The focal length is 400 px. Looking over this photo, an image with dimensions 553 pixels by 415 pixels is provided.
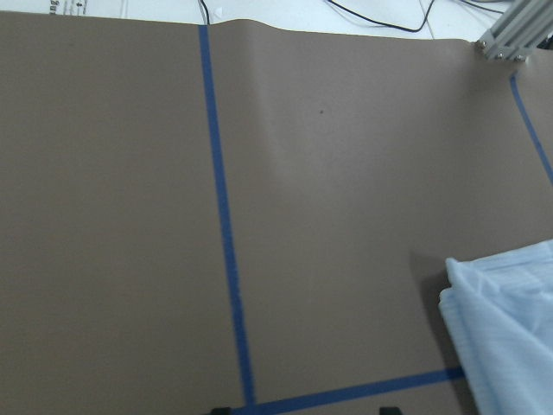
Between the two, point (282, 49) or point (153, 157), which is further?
point (282, 49)

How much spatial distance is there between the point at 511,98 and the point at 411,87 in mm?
144

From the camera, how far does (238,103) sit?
0.42 m

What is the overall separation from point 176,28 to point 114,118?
5.30 inches

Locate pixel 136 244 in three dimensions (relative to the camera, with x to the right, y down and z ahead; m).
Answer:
(-0.120, 0.029, 0.344)

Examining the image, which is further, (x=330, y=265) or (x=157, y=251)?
(x=330, y=265)

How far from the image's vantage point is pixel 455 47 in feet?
1.75

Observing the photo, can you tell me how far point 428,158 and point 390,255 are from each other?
13.0 cm

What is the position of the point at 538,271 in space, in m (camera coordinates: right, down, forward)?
(0.276, 0.064, 0.422)

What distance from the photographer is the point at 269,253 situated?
1.203 ft

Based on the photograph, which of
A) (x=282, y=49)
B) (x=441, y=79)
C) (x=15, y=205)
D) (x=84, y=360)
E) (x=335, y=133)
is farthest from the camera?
(x=441, y=79)

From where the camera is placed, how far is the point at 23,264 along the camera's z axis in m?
0.32

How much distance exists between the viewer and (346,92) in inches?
18.19

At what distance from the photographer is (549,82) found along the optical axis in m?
0.55

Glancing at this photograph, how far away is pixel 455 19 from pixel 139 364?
754mm

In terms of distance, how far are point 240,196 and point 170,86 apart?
0.460 feet

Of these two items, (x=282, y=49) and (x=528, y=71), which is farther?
(x=528, y=71)

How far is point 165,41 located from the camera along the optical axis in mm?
434

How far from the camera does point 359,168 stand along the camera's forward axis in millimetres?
425

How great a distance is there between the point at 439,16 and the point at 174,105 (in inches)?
21.88

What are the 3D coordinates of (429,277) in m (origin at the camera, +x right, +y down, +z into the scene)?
(0.149, 0.066, 0.393)

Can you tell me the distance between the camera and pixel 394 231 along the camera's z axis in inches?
15.93

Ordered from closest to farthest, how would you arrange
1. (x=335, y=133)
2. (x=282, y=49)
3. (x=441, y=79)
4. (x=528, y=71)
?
(x=335, y=133), (x=282, y=49), (x=441, y=79), (x=528, y=71)
